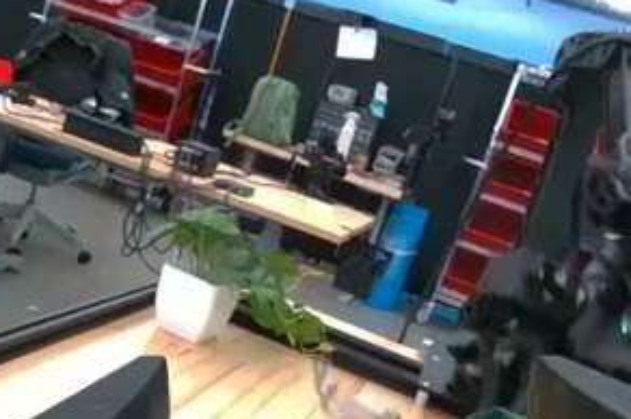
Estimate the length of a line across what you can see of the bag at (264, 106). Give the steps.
Actual size ≈ 39.2 cm
Endpoints: (259, 140), (270, 76)
Size in the image = √((270 − 259)² + (140 − 76)²) = 65 px
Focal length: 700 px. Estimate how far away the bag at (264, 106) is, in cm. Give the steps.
Depth = focal length × actual size / size in the image = 700 × 39.2 / 65 = 422.2 cm
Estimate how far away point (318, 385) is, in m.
0.712
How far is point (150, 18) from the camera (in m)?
4.181
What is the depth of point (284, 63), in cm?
418.1
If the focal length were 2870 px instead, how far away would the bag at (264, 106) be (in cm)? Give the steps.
Depth = focal length × actual size / size in the image = 2870 × 39.2 / 65 = 1730.8 cm
